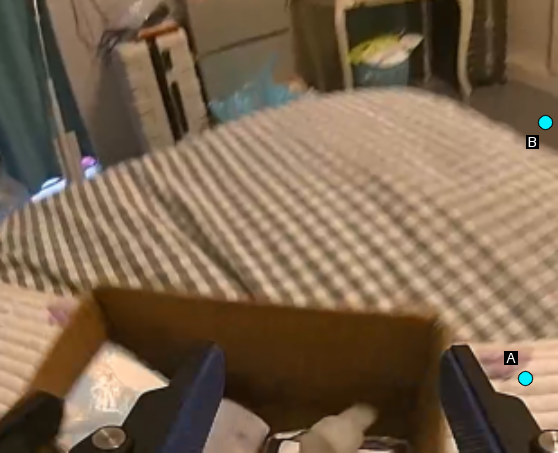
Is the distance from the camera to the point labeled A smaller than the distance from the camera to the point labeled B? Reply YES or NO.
YES.

